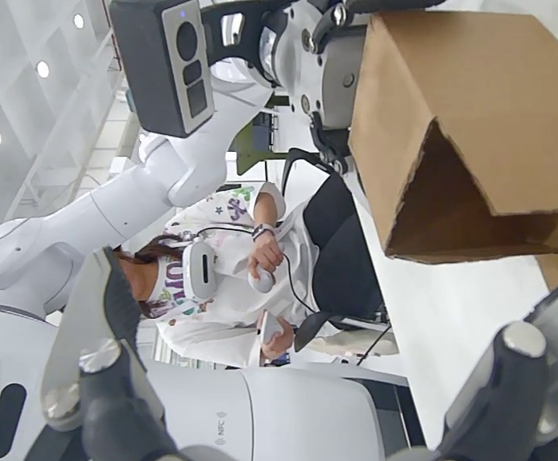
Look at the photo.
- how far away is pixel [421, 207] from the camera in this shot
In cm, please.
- That's 16.1 cm.
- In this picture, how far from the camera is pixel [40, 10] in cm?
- The camera is 548.8 cm from pixel [40, 10].
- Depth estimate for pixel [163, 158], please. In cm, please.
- About 59.4 cm from the camera.
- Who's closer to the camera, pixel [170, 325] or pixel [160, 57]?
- pixel [160, 57]
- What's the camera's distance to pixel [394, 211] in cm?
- It's about 15.7 cm away.
